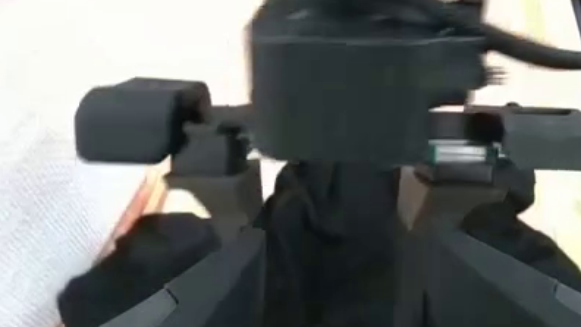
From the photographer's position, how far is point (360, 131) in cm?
13.3

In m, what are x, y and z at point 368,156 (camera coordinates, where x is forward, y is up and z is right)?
(0.135, 0.002, 0.022)

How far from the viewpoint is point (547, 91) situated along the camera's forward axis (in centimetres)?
44.9

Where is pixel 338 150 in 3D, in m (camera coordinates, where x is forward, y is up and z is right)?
(0.135, 0.004, 0.014)

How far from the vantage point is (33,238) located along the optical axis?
30.1cm

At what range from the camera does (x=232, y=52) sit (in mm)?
534

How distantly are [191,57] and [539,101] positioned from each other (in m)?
0.364

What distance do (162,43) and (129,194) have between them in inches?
8.89

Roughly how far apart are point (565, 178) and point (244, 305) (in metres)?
0.382

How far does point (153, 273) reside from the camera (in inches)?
12.77

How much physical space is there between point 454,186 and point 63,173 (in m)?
0.251

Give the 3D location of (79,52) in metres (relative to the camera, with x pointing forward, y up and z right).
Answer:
(0.302, 0.070, -0.132)

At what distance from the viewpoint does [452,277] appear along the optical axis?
0.287ft

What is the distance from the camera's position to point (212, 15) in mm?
585

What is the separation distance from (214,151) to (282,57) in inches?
2.75

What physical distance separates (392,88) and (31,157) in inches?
9.40

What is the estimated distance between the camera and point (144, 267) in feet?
1.076

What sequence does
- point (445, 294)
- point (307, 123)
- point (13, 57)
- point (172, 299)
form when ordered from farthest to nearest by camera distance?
point (13, 57) → point (307, 123) → point (445, 294) → point (172, 299)

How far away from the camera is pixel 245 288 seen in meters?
0.088

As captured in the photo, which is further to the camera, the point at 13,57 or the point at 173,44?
the point at 173,44

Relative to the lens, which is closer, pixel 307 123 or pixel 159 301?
pixel 159 301

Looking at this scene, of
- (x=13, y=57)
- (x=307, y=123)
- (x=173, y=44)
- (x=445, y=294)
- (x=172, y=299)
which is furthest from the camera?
(x=173, y=44)

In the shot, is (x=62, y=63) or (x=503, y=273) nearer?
(x=503, y=273)
